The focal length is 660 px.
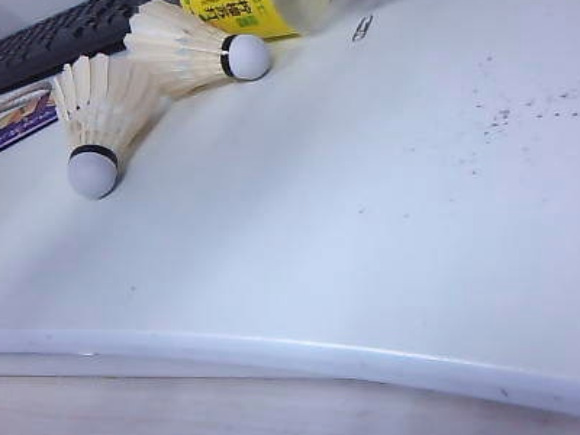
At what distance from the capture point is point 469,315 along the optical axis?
0.198 meters

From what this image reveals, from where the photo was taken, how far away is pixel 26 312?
327 millimetres

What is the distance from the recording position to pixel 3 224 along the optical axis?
0.424 metres

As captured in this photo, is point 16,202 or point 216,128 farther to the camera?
point 16,202

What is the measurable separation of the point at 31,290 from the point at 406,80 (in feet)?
0.708

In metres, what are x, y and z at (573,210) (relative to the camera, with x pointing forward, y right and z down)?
(0.208, 0.091, -0.002)

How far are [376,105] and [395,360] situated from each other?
152 mm

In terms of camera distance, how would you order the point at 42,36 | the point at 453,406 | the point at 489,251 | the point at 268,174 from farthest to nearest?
the point at 42,36, the point at 268,174, the point at 453,406, the point at 489,251

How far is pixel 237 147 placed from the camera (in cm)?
35.3

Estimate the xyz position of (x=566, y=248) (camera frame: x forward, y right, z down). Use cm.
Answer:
(19.9, 8.4, 1.0)

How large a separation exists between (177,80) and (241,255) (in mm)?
184

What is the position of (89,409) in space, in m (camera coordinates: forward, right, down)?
(0.344, -0.102, 0.098)

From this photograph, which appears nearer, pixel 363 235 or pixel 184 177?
pixel 363 235

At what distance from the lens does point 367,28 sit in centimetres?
38.6

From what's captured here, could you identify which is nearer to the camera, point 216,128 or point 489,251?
point 489,251

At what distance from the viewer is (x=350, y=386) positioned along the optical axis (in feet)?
0.900

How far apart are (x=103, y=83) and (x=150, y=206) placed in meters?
0.094

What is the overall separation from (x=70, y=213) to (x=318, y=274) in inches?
7.91

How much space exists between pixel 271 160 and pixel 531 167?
13.3 cm

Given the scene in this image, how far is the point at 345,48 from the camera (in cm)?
38.0

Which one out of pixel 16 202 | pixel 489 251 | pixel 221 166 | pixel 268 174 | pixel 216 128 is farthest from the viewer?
pixel 16 202

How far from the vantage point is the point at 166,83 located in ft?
1.393

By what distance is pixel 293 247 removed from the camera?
0.264 m
